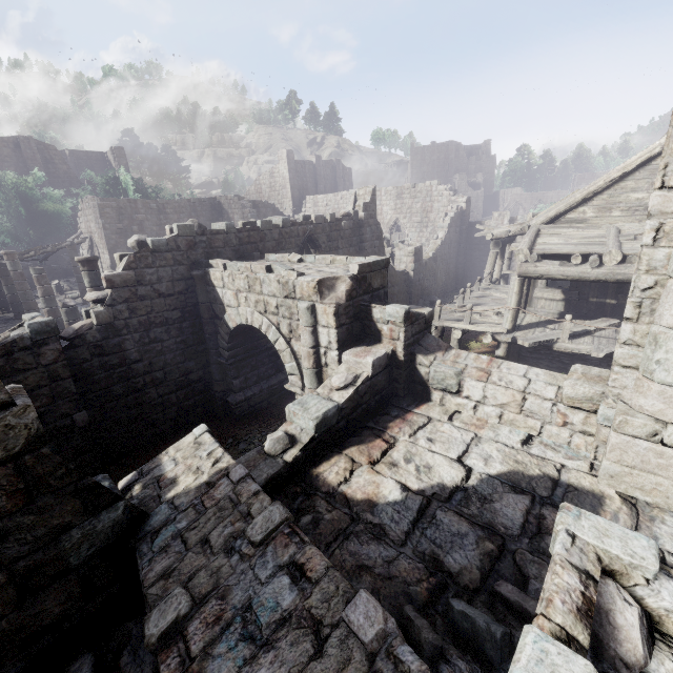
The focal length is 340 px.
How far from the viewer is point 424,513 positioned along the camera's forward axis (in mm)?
4699

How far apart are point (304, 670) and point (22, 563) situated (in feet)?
9.30

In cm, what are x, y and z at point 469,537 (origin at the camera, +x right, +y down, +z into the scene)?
(170, 258, 431)

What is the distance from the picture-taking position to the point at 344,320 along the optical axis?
23.7 feet

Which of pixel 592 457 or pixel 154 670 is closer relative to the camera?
pixel 154 670

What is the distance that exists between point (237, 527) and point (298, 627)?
1.23m

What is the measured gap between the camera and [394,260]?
22.1m

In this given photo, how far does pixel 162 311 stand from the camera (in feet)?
31.6

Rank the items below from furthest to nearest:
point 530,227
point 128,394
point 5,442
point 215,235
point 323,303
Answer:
point 530,227 > point 215,235 > point 128,394 > point 323,303 > point 5,442

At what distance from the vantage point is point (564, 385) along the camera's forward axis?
18.2ft

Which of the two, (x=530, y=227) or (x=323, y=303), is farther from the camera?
(x=530, y=227)

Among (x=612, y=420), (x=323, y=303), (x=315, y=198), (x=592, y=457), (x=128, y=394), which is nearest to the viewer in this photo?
(x=612, y=420)

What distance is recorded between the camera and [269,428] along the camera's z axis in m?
10.4

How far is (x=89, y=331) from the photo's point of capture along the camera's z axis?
8273 millimetres

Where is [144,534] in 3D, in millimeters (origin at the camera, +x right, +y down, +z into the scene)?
(-2092, 2161, 3668)

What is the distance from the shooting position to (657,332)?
4.28 m

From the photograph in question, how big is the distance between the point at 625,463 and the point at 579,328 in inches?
290

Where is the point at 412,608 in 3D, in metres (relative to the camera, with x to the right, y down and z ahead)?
(0.78, 2.76, 3.42)

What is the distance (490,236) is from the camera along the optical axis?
1661 centimetres

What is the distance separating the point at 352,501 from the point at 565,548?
3.45m

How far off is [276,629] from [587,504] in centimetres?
456

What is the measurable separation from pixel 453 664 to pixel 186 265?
10207 millimetres
